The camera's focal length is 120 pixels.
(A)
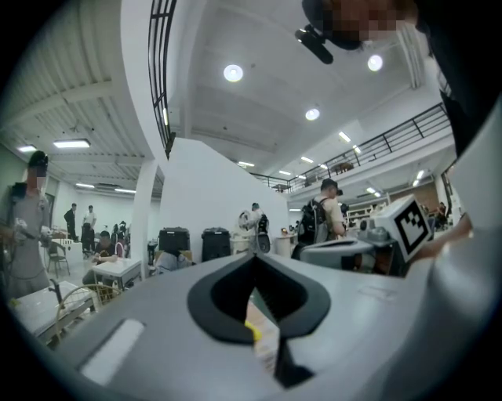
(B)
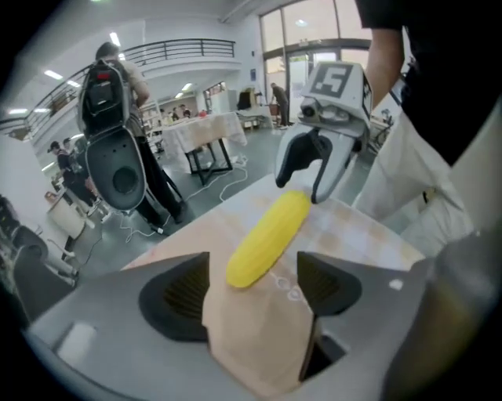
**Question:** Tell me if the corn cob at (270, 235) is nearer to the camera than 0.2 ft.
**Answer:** No

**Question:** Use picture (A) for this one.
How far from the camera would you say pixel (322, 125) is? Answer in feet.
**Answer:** 16

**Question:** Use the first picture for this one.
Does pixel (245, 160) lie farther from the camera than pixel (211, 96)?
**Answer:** Yes

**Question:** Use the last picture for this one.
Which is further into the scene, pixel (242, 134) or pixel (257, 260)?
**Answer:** pixel (242, 134)

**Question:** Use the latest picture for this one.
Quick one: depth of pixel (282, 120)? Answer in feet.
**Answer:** 11

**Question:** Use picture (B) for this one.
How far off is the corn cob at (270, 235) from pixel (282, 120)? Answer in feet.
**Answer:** 13

